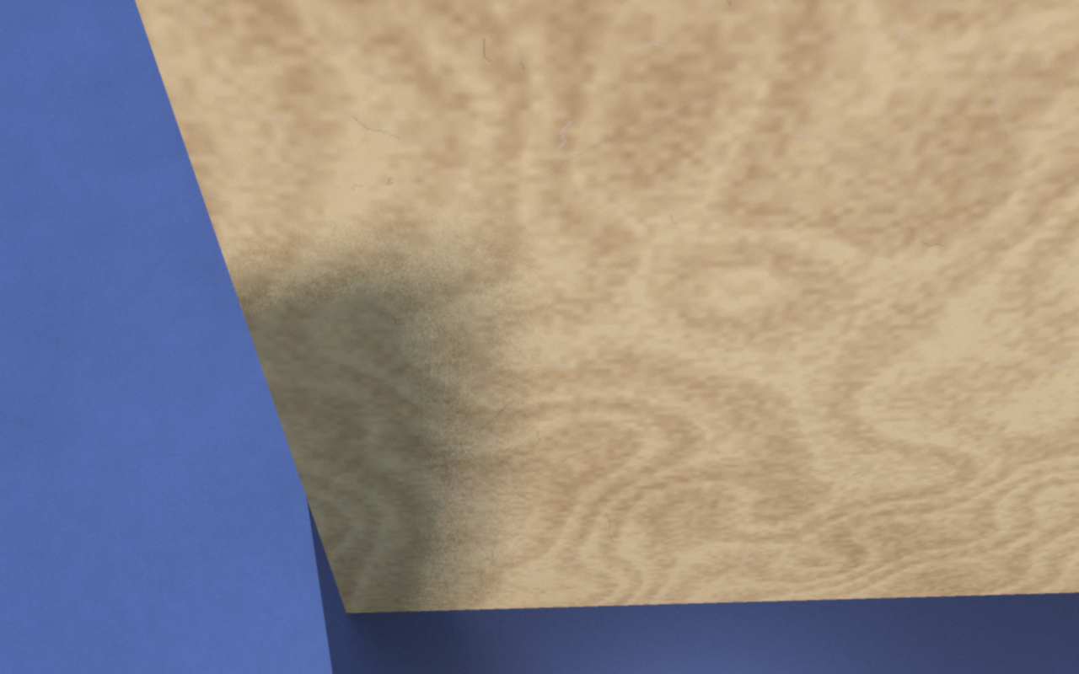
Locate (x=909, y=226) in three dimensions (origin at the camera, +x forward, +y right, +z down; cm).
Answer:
(12.3, 4.0, -1.2)

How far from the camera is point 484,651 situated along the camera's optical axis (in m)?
0.22

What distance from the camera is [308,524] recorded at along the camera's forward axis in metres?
0.23

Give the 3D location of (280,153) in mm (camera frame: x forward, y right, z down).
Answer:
(110, -25, -18)

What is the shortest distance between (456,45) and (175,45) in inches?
0.95

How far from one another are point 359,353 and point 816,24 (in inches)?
2.73

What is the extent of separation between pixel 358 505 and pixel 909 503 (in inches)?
3.52

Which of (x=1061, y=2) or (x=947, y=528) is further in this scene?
(x=947, y=528)

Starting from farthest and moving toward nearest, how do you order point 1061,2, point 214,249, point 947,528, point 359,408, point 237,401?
1. point 214,249
2. point 237,401
3. point 947,528
4. point 359,408
5. point 1061,2

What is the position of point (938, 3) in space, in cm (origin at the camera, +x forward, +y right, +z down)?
(9.7, 3.4, -2.8)

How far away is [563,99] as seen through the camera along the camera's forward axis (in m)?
0.10

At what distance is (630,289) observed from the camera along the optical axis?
5.18 inches

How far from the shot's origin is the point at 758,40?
0.10 metres

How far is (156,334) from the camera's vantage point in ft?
0.84

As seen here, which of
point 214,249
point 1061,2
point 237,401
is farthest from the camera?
point 214,249

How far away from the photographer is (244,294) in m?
0.13

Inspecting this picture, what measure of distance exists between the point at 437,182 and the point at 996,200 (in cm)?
5.9

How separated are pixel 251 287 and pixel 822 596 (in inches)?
5.59

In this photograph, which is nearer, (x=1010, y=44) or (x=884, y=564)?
(x=1010, y=44)

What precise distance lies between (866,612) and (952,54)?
0.487ft

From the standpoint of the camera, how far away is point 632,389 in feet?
0.50

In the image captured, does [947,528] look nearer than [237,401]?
Yes

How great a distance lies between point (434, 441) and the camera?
16.2cm
